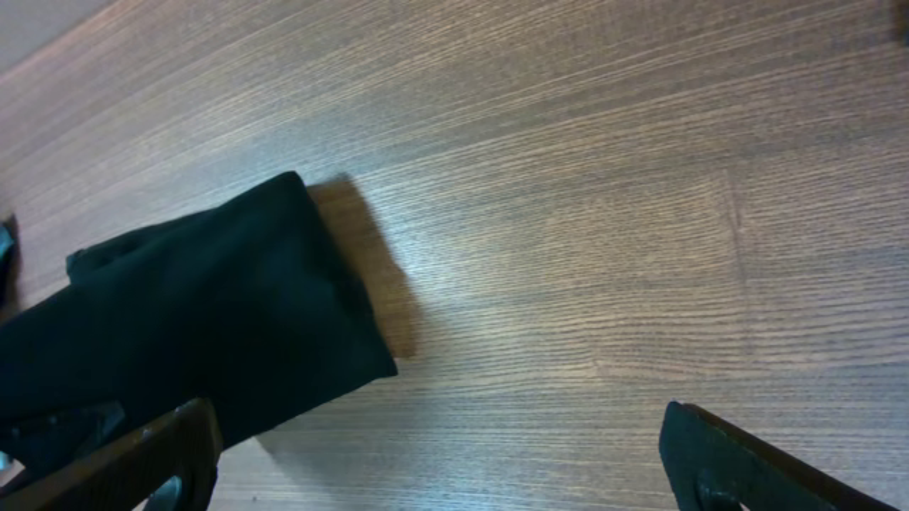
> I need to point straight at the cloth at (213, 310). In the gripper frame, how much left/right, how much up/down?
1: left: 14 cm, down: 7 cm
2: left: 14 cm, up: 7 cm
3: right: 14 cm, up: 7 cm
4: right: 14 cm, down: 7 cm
1
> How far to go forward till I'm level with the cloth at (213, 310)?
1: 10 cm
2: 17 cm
2
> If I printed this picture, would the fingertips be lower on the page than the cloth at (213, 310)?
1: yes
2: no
1
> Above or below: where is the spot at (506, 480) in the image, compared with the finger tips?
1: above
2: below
2
